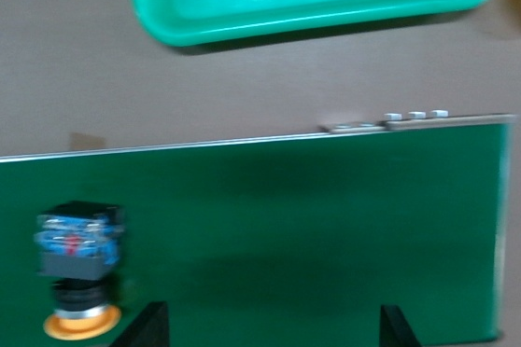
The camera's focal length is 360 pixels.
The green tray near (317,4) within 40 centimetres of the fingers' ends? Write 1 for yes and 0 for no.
1
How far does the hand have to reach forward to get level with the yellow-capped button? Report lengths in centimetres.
Close to 5.1 centimetres.
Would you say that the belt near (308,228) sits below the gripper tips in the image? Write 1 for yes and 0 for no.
0.
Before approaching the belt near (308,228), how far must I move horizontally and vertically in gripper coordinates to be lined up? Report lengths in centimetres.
You'd move 1.6 centimetres right and 2.3 centimetres up.
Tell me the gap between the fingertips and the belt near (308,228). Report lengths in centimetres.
Looks like 7.4 centimetres.
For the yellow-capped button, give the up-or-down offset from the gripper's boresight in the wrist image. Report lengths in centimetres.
Roughly 0.2 centimetres up.
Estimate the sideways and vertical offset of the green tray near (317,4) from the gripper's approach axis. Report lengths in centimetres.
Go 2.4 centimetres right and 17.7 centimetres up.
